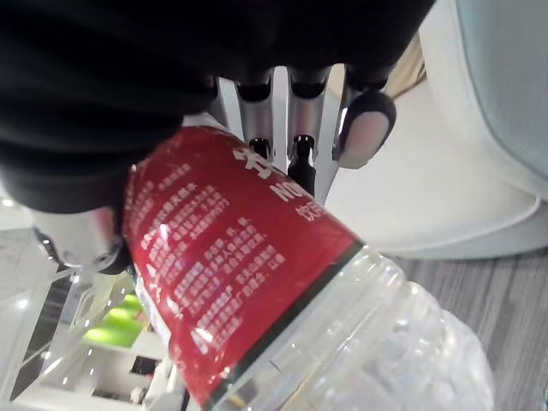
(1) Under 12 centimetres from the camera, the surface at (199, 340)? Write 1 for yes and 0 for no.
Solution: 1
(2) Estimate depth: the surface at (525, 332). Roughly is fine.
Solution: 58 centimetres
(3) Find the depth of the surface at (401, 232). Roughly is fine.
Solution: 55 centimetres
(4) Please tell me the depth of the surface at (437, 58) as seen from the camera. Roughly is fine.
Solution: 34 centimetres
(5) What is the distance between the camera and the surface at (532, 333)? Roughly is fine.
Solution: 57 centimetres
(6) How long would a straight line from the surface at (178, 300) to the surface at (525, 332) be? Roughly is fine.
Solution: 83 centimetres
